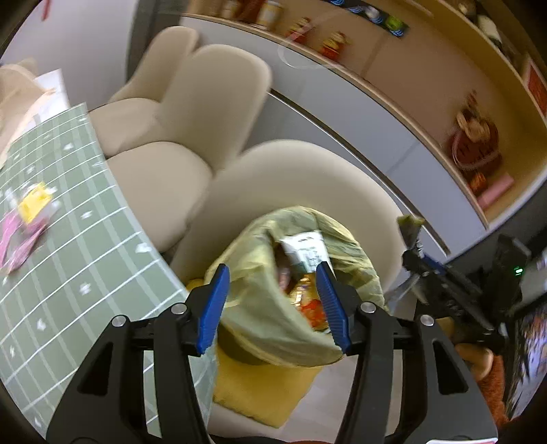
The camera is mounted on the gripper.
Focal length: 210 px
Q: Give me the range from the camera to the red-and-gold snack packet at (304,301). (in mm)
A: 264
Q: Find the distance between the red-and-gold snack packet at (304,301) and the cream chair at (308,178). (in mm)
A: 176
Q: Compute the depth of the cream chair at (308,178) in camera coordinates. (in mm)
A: 305
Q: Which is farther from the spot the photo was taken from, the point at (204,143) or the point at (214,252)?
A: point at (204,143)
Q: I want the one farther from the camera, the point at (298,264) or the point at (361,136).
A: point at (361,136)
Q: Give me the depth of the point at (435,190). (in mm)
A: 523
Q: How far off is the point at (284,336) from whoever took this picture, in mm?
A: 189
